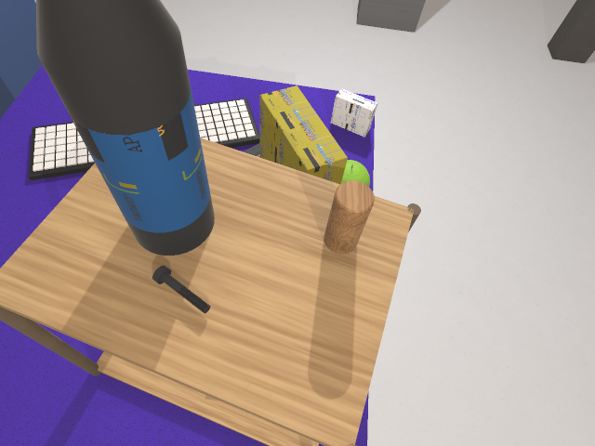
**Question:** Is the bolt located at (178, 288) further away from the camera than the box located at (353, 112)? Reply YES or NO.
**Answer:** NO

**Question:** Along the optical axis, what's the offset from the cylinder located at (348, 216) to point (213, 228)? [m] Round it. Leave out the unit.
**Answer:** 0.06

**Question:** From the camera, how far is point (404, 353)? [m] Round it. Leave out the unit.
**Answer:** 1.30

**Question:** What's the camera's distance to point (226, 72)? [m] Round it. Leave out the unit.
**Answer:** 2.02

